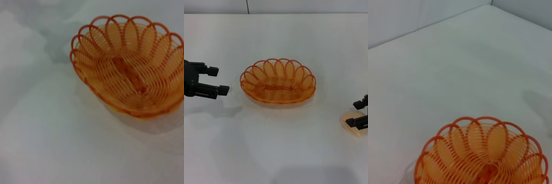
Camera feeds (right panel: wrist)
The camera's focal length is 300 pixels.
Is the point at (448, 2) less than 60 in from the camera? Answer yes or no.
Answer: Yes.
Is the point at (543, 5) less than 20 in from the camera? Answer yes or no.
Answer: No.
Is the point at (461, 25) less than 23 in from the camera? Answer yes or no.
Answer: No.
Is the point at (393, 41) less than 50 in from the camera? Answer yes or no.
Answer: Yes.
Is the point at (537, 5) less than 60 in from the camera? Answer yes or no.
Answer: Yes.
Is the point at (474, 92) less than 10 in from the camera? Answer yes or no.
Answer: No.
